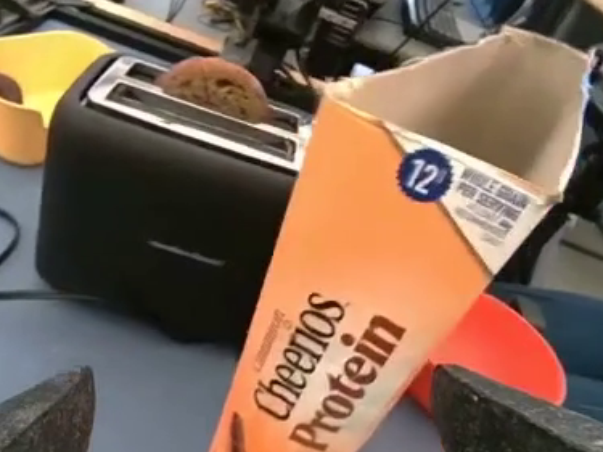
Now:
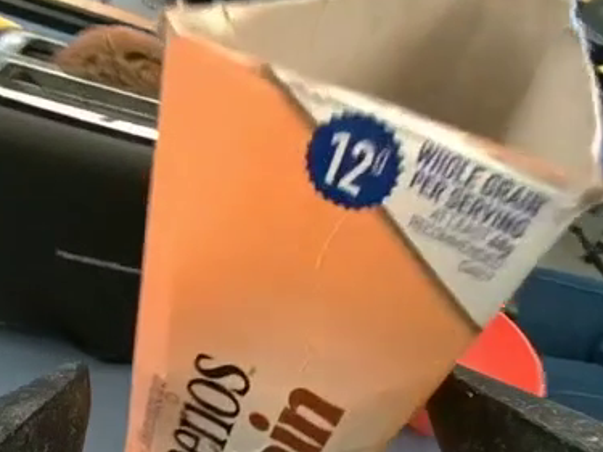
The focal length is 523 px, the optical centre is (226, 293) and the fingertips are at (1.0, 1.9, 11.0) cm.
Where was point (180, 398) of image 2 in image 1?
[293, 324]
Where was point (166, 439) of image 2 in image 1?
[277, 357]
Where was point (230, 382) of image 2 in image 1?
[331, 312]
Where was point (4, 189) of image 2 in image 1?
[110, 186]
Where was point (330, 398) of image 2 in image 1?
[397, 321]
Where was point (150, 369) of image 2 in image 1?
[273, 305]
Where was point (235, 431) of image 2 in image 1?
[329, 348]
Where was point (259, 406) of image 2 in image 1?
[349, 328]
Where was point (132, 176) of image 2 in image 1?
[216, 180]
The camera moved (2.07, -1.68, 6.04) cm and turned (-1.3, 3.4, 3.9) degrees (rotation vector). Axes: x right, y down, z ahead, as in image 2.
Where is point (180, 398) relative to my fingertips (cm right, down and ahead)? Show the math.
Match in image 1: (293, 324)
Lens distortion: small
Without the rotation = (293, 324) rotated by (1.3, -3.4, -3.9) degrees = (263, 308)
Disparity in y = 308 - 398 = -90 px
Pixels from centre = 308 - 293 = 15 px
Depth = (focal length × move down - pixels from centre × move ahead) / disparity = (523 × (-1.68) - 15 × 6.04) / (-90) = (-878.64 - 90.6) / (-90) = -969.24 / (-90) = 10.8 cm
Right of the camera = (x - centre x) × depth / focal length = (180 - 226) × 10.8 / 523 = -0.9 cm
Down from the camera = (y - centre y) × depth / focal length = (398 - 293) × 10.8 / 523 = 2.2 cm
From the fingertips = (right, down, depth) - fingertips = (-0.9, 2.2, 10.8) - (1.0, 1.9, 11.0) = (-1.9, 0.3, -0.2) cm
Between the fingers? yes
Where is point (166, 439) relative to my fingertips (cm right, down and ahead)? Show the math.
Match in image 1: (277, 357)
Lens distortion: small
Without the rotation = (277, 357) rotated by (1.3, -3.4, -3.9) degrees = (250, 342)
Disparity in y = 342 - 439 = -97 px
Pixels from centre = 342 - 293 = 49 px
Depth = (focal length × move down - pixels from centre × move ahead) / disparity = (523 × (-1.68) - 49 × 6.04) / (-97) = (-878.64 - 295.96) / (-97) = -1174.6 / (-97) = 12.1 cm
Right of the camera = (x - centre x) × depth / focal length = (166 - 226) × 12.1 / 523 = -1.4 cm
Down from the camera = (y - centre y) × depth / focal length = (439 - 293) × 12.1 / 523 = 3.4 cm
From the fingertips = (right, down, depth) - fingertips = (-1.4, 3.4, 12.1) - (1.0, 1.9, 11.0) = (-2.4, 1.5, 1.1) cm
Between the fingers? no
